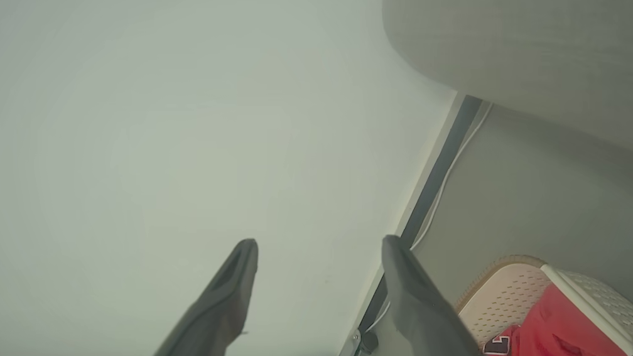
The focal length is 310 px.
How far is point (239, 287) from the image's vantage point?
3.25 inches

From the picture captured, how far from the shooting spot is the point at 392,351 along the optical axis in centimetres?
82.7

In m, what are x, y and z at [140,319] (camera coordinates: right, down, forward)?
(-0.459, 0.366, 0.758)

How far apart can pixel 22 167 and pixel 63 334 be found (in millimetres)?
464

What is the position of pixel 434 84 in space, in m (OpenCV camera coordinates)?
(0.241, -0.190, 0.661)

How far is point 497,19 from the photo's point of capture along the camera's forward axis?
0.23 metres

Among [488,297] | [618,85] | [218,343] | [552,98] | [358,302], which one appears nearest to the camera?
[218,343]

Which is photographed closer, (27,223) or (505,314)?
(505,314)

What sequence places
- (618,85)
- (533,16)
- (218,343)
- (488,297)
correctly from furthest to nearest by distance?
(488,297), (533,16), (618,85), (218,343)

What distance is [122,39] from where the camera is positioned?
51.6 cm

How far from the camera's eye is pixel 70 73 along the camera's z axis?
516mm

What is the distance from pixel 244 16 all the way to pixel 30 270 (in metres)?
0.69

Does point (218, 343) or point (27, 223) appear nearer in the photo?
point (218, 343)

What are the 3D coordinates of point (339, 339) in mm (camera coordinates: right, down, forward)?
(75, 541, 974)

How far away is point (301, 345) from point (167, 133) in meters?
0.75

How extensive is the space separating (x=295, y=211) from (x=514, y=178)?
1.486ft

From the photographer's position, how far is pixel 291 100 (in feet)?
2.03

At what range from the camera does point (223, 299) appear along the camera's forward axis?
0.08 m

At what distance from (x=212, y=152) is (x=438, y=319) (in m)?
0.61

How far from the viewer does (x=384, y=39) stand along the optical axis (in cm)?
60.8

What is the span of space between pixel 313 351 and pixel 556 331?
800 mm

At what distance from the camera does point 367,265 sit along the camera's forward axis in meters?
0.85
